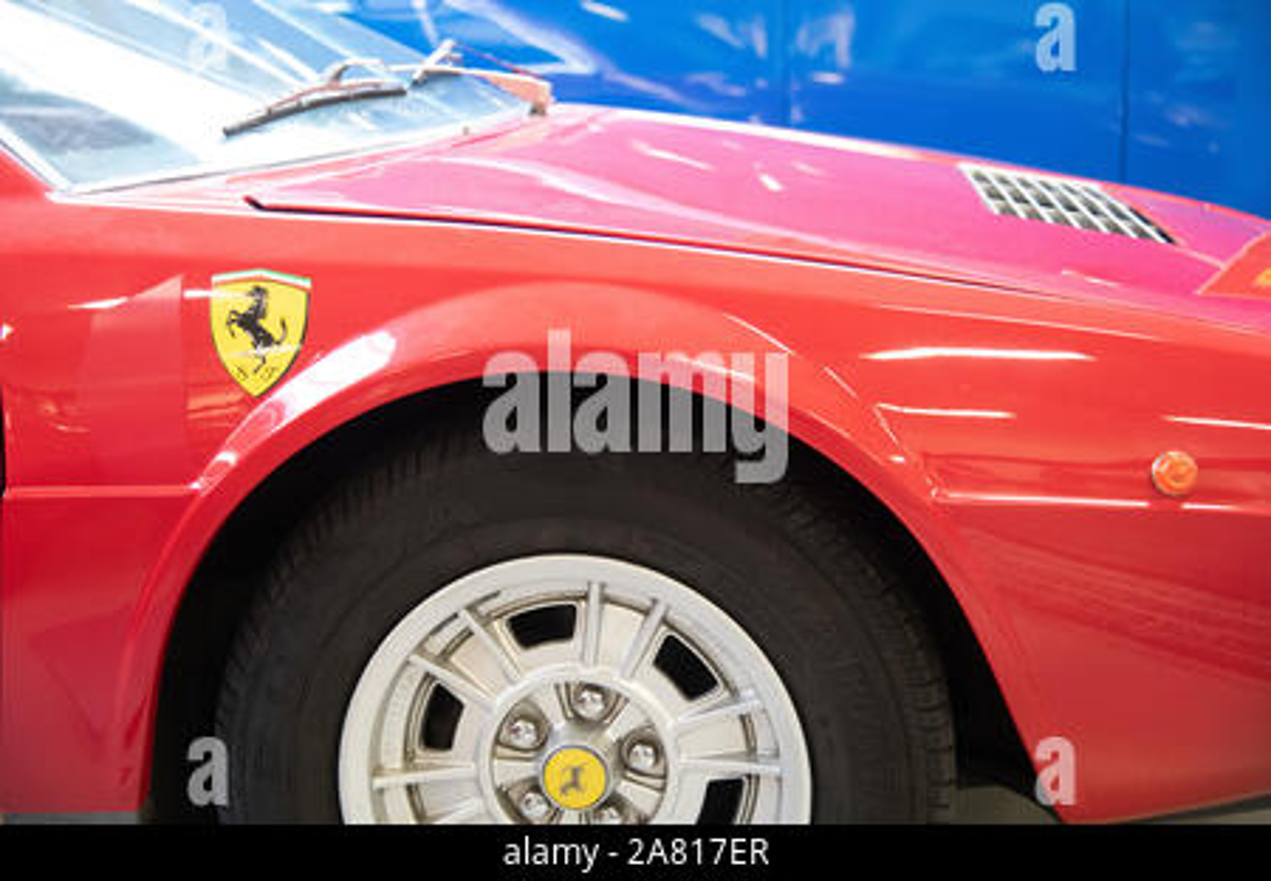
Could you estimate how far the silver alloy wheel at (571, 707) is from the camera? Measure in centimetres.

Around 150.9 cm

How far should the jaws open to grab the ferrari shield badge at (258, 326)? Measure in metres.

Around 0.072 m

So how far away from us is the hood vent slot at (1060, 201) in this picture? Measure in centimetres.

Around 177.4 cm

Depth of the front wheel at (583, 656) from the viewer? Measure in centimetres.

Around 149.3 cm

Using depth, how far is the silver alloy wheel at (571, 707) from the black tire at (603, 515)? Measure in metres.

Around 0.178 m

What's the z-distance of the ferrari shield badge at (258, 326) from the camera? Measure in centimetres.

Around 142.8 cm

